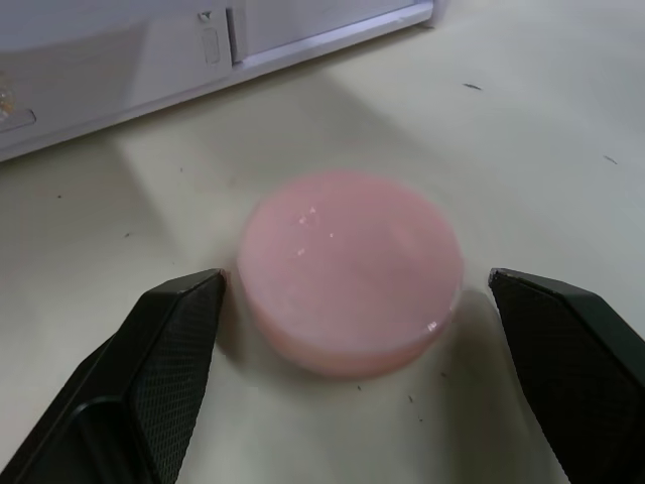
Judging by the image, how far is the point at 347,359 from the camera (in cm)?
8.2

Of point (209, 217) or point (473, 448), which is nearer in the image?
point (473, 448)

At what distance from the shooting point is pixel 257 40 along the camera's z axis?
14.4cm

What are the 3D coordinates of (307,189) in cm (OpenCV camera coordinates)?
(-0.4, -1.3, 10.0)

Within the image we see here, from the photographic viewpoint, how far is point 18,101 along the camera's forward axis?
4.23 inches

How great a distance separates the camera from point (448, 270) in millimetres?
90

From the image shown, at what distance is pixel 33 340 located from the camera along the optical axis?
0.094 meters

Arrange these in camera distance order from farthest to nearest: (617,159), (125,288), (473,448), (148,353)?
(617,159) > (125,288) > (473,448) > (148,353)

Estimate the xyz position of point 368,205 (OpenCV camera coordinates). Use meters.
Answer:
(0.011, -0.009, 0.098)

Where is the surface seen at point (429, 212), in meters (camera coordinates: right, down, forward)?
(0.026, -0.007, 0.098)

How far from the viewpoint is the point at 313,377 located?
8.7 cm

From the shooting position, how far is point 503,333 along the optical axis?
3.80 inches

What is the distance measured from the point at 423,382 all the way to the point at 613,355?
1.50 inches

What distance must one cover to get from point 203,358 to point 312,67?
135mm

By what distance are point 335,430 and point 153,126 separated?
0.121 metres

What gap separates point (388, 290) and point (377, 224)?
0.056 feet

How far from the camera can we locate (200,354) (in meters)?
0.081

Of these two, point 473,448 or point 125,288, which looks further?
point 125,288

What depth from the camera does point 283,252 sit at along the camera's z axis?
0.294ft

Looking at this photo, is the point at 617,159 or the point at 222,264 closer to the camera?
the point at 222,264

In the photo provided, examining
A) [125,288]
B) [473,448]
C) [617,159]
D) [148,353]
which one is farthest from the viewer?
[617,159]

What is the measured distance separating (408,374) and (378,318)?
0.016 m

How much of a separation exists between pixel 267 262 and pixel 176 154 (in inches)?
2.72
